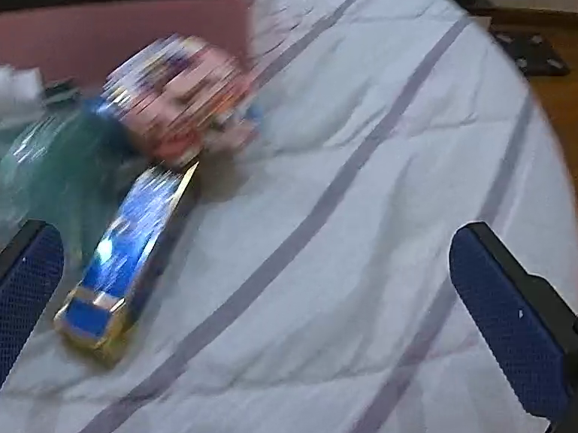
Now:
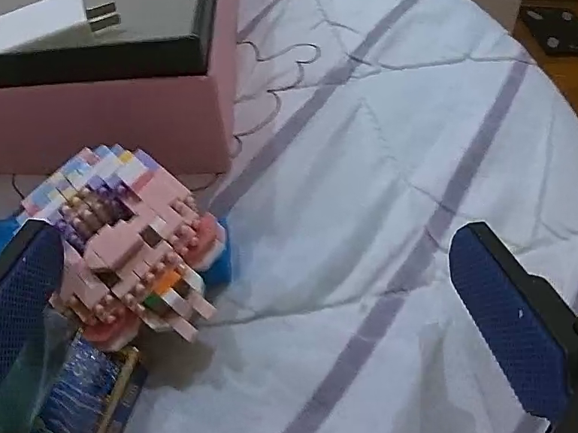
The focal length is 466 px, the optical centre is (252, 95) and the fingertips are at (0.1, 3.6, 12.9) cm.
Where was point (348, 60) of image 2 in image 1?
[335, 12]
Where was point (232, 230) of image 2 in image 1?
[259, 98]
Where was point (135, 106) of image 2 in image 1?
[181, 22]
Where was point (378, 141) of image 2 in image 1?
[357, 59]
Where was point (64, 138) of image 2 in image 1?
[130, 44]
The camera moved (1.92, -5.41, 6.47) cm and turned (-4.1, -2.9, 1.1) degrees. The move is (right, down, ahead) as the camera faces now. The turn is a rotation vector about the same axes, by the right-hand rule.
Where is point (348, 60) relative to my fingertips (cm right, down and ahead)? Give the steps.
Same point in image 1: (335, 12)
Lens distortion: small
Corrected for the turn = (335, 12) rotated by (4.1, 2.9, -1.1) degrees = (359, -26)
Disparity in y = -26 - 60 = -86 px
Pixels from centre = -26 - 95 = -121 px
Depth = (focal length * move down - pixels from centre * move ahead) / disparity = (466 * (-5.41) - (-121) * 6.47) / (-86) = (-2521.06 - (-782.87)) / (-86) = -1738.19 / (-86) = 20.2 cm
Right of the camera = (x - centre x) * depth / focal length = (348 - 252) * 20.2 / 466 = 4.2 cm
Down from the camera = (y - centre y) * depth / focal length = (60 - 95) * 20.2 / 466 = -1.5 cm
From the fingertips = (right, down, depth) - fingertips = (4.2, -1.5, 20.2) - (0.1, 3.6, 12.9) = (4.1, -5.1, 7.3) cm
Would the fingertips close on that exact spot? no
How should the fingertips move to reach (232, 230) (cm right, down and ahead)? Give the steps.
Same point in image 1: (259, 98)
Lens distortion: small
Corrected for the turn = (259, 98) rotated by (4.1, 2.9, -1.1) degrees = (282, 64)
Disparity in y = 64 - 230 = -166 px
Pixels from centre = 64 - 95 = -31 px
Depth = (focal length * move down - pixels from centre * move ahead) / disparity = (466 * (-5.41) - (-31) * 6.47) / (-166) = (-2521.06 - (-200.57)) / (-166) = -2320.49 / (-166) = 14.0 cm
Right of the camera = (x - centre x) * depth / focal length = (232 - 252) * 14.0 / 466 = -0.6 cm
Down from the camera = (y - centre y) * depth / focal length = (230 - 95) * 14.0 / 466 = 4.1 cm
From the fingertips = (right, down, depth) - fingertips = (-0.6, 4.1, 14.0) - (0.1, 3.6, 12.9) = (-0.7, 0.5, 1.1) cm
Would the fingertips close on that exact spot? maybe
